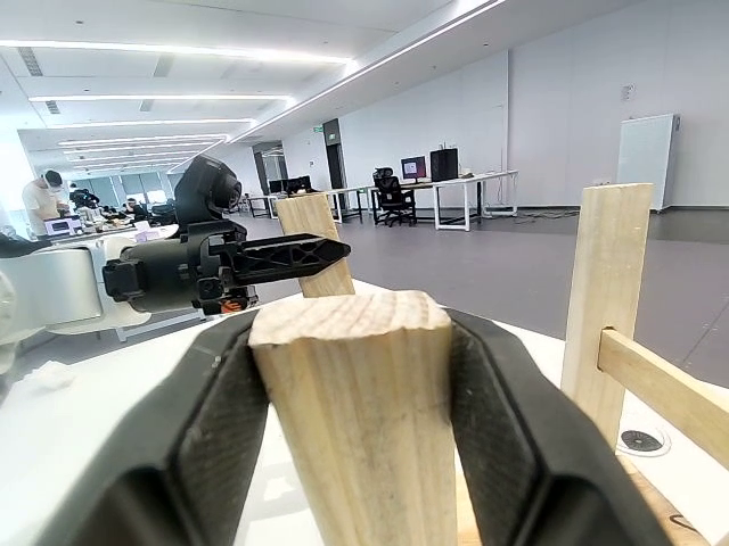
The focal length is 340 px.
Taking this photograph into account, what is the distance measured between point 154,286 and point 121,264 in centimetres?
2.2

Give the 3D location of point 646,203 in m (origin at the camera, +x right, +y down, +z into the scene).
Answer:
(0.163, -0.052, 0.198)

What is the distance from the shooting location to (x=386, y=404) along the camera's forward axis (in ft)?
0.269

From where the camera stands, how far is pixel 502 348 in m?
0.071

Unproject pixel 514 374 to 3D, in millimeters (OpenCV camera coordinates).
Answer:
(28, 15, 64)

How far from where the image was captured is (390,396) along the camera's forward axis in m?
0.081

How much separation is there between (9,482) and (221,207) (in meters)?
0.383

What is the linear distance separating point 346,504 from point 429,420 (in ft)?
0.109

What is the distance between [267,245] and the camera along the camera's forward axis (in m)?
0.226

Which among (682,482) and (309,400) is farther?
(682,482)

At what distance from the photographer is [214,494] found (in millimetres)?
61

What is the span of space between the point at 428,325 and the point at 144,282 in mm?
209

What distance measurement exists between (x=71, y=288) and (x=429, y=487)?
0.790 ft

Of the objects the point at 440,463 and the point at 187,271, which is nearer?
the point at 440,463

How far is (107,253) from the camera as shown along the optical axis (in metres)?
0.219

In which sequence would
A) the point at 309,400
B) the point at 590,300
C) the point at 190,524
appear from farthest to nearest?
the point at 590,300 > the point at 309,400 > the point at 190,524

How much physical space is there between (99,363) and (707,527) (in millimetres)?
794

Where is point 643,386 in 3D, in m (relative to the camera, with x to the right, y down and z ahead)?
(0.150, 0.050, 0.185)

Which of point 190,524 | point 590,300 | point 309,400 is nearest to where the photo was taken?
point 190,524

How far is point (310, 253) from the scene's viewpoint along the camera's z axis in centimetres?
22.9

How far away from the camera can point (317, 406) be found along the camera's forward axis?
81 mm

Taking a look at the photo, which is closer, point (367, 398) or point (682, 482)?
point (367, 398)

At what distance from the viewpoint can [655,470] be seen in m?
0.276
